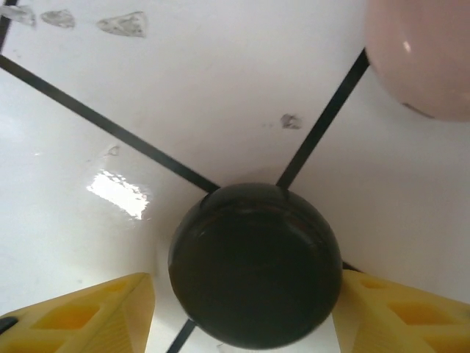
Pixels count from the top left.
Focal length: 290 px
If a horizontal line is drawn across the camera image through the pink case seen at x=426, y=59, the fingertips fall below it.
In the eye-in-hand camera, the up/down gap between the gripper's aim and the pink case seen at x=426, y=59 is 68 millimetres up.
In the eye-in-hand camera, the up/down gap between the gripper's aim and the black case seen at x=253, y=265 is 20 millimetres up.
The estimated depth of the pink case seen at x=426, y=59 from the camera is 62 millimetres.
